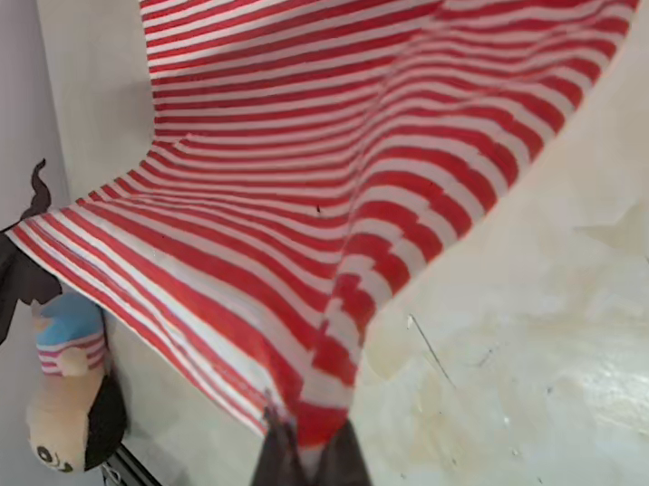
Q: Please report the distance between the lens and the spot at pixel [269, 412]. I need it in inches.
A: 3.9 inches
Q: Who is nearer to the camera, the spot at pixel [81, 411] or the spot at pixel [470, 340]?
A: the spot at pixel [470, 340]
Q: Please determine how far apart the spot at pixel [621, 109] and the spot at pixel [430, 343] are. I need it in inches.
A: 5.5 inches
Q: i need the depth for the spot at pixel [285, 482]
I need it in inches.
A: 3.4 inches
Q: camera to the spot at pixel [430, 343] distance pls
I need it in inches.
A: 11.6 inches
Q: Tell me the distance from the camera to the spot at pixel [621, 109]. I need it in inches.
A: 7.5 inches
Q: depth from camera for the spot at pixel [446, 460]
I need it in inches.
A: 12.0 inches
